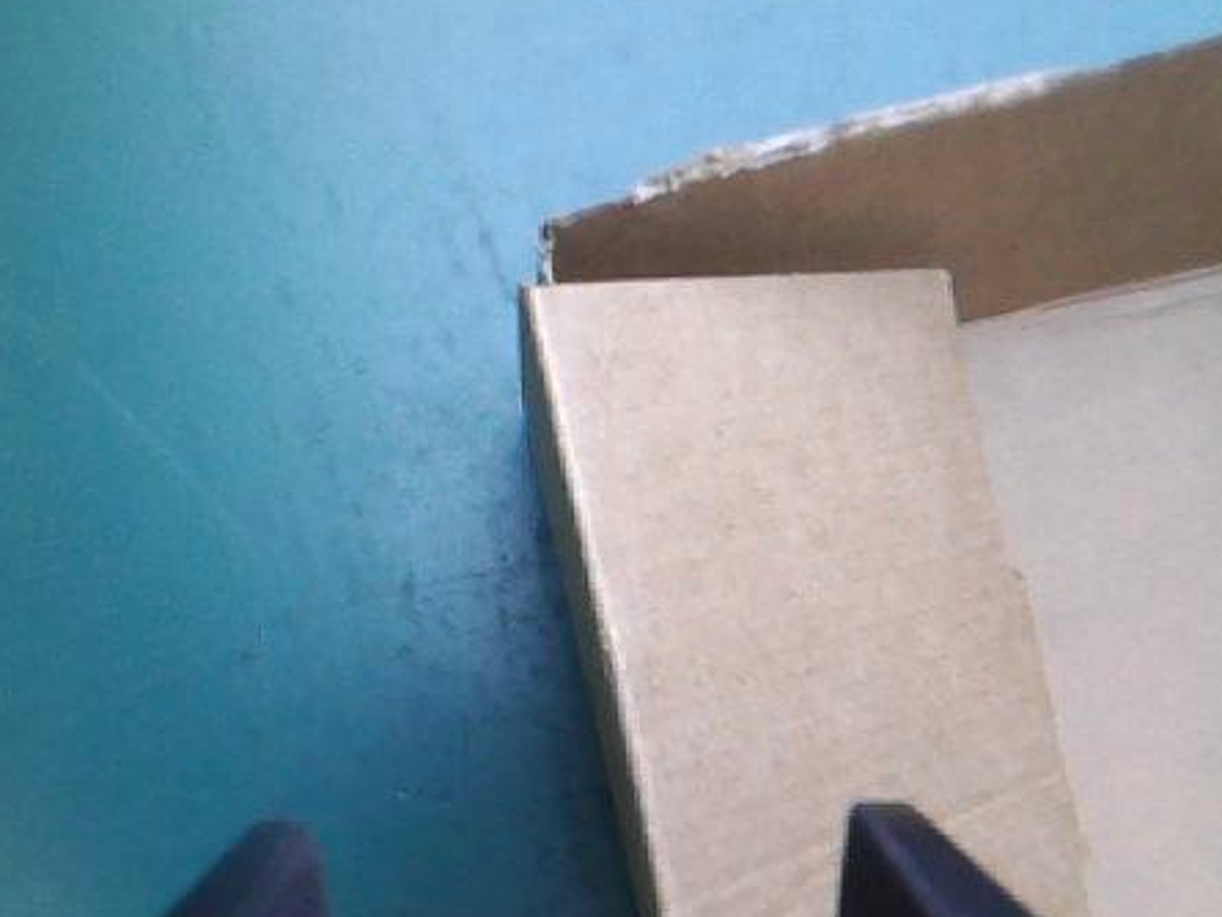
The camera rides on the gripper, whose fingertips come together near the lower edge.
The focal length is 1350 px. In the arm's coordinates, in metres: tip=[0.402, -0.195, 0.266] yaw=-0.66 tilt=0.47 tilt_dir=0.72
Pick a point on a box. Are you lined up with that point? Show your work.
Box: at (1165, 588)
Going straight down, the gripper lands at: (501, 781)
Gap right in the image ≈ 0.153 m
Gap up in the image ≈ 0.039 m
Image right, in the arm's axes = (cos(yaw), sin(yaw)) = (cos(-0.66), sin(-0.66)) = (0.790, -0.613)
Image up, in the arm's axes = (-sin(yaw), cos(yaw)) = (0.613, 0.790)
Move = gap right * image right + gap up * image up = 0.153 * (0.790, -0.613) + 0.039 * (0.613, 0.790) = (0.145, -0.063) m
Goal = tip + move = (0.402, -0.195) + (0.145, -0.063) = (0.547, -0.258) m
Length of the move = sqrt(0.145^2 + (-0.063)^2) = 0.158 m
Lined up (within 0.02 m)? 0.158 >= 0.02, so no
